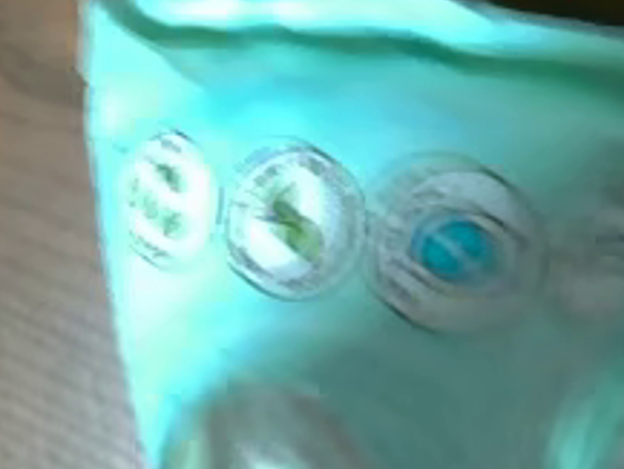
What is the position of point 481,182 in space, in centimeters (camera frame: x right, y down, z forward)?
(1.6, -0.5, 9.9)

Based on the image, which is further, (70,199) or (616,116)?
(70,199)

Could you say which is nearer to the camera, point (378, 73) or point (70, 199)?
point (378, 73)

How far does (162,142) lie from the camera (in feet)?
0.35

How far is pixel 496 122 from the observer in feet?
0.33

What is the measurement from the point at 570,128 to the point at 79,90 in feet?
0.21

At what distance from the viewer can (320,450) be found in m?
0.10

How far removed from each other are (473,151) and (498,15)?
0.01 metres

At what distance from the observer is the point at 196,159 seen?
4.13 inches

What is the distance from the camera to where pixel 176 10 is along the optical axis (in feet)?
0.36

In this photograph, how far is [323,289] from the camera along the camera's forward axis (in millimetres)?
101

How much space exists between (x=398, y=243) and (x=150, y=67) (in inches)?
1.38

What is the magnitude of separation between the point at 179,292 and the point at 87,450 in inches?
2.01

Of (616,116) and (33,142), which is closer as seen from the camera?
(616,116)

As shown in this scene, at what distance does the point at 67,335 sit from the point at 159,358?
0.117 ft

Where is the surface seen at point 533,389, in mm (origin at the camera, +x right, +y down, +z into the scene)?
(23, 17, 105)

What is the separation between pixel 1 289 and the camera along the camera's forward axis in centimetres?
14.1

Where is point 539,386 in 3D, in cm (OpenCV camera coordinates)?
(2.3, 1.6, 10.5)

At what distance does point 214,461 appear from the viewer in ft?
0.35

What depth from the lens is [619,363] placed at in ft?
0.35
